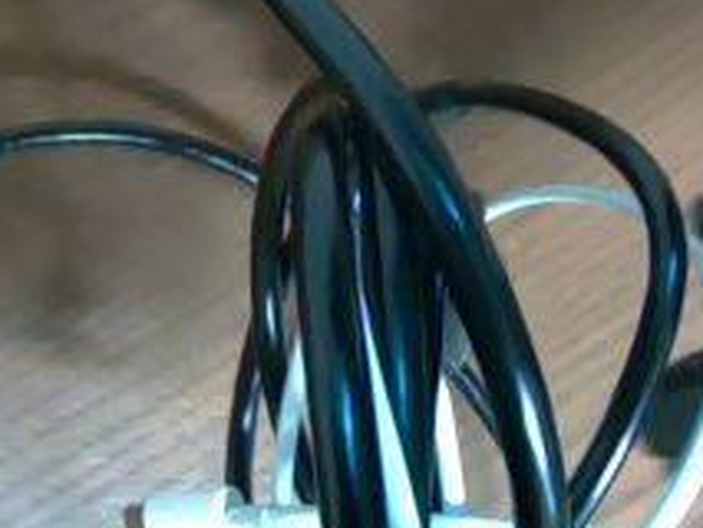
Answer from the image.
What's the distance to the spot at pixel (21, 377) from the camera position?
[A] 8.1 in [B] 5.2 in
A
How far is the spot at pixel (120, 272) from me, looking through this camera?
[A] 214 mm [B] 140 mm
A
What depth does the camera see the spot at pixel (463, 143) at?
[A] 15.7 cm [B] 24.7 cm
B
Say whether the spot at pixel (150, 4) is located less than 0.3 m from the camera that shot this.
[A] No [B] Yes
B
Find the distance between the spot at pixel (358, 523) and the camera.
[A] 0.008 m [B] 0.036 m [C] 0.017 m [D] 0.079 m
D
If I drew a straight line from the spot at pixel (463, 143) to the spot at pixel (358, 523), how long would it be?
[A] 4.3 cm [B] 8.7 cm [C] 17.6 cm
C
